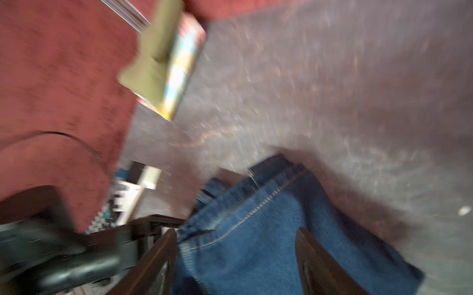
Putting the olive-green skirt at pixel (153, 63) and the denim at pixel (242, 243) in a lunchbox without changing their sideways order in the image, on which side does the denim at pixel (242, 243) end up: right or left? right
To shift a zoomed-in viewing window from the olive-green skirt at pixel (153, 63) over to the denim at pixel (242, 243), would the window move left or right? right
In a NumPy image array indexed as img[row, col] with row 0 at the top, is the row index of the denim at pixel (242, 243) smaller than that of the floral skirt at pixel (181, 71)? no
